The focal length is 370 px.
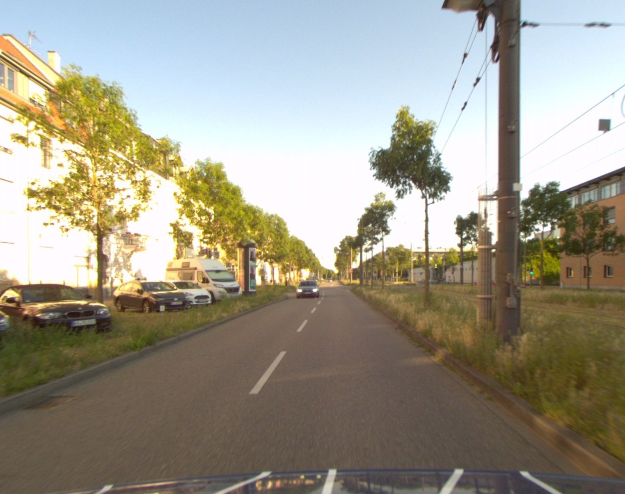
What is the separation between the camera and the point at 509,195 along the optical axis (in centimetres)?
598

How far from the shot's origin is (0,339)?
22.2 ft

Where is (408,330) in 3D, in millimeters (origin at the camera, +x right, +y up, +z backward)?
(2789, -2392, -10390)

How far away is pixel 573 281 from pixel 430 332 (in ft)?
172

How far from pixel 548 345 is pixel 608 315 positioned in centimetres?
1156

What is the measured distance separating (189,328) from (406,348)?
6.86 metres

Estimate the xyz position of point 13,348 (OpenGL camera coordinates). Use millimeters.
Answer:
(-5313, -1829, -6871)

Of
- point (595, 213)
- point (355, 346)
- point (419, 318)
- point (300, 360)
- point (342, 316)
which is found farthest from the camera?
point (595, 213)

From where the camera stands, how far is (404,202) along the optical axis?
1520cm

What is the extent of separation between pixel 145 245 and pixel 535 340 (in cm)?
3237

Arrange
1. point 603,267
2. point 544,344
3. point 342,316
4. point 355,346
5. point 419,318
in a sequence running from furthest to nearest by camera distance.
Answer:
point 603,267 > point 342,316 > point 419,318 > point 355,346 > point 544,344

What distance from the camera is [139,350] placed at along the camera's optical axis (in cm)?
812

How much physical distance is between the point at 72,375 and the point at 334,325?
8.25 m

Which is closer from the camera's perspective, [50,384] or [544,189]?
[50,384]

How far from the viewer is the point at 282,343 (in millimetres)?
9655

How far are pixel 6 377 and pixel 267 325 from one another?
870 cm

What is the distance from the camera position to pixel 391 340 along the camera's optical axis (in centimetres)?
972

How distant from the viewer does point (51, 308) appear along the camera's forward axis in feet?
30.8

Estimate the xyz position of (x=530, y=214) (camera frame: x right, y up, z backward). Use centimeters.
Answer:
(1595, 232, -2657)

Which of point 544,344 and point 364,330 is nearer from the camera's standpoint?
point 544,344

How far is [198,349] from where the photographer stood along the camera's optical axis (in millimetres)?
9291

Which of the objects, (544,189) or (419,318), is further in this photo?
(544,189)

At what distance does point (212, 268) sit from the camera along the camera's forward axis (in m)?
22.7
